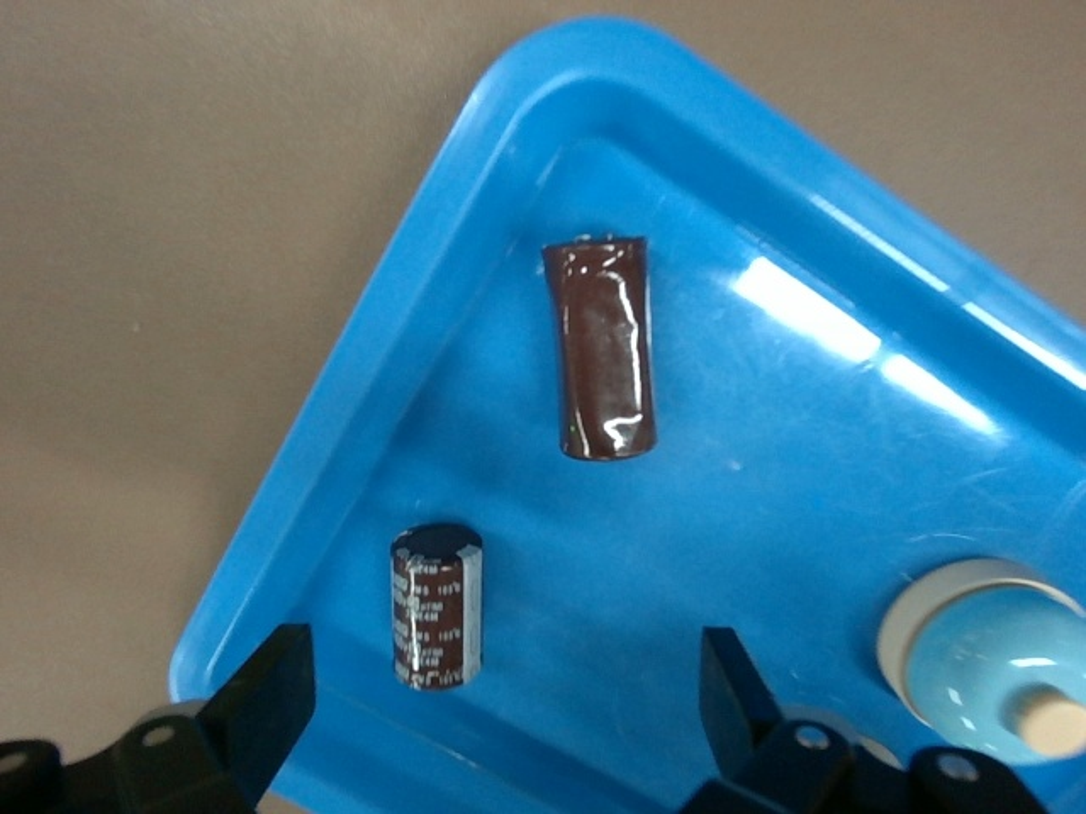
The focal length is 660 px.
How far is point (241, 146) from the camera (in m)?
0.20
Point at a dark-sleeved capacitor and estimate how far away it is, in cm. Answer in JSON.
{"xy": [436, 604], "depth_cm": 20.1}
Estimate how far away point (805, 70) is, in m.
0.18
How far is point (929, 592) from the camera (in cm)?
21.8
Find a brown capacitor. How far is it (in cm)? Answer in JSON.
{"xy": [603, 348], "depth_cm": 17.8}
